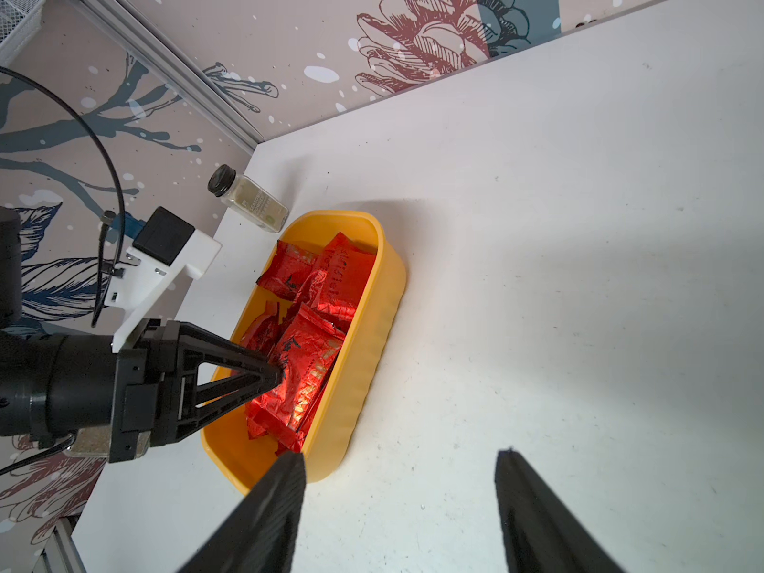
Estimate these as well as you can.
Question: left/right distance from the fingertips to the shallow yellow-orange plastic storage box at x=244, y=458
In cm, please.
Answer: left 14.3 centimeters

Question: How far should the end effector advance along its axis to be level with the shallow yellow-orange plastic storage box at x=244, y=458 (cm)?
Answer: 13.5 centimeters

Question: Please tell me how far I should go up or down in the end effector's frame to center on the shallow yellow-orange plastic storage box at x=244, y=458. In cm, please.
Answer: down 18.1 centimeters

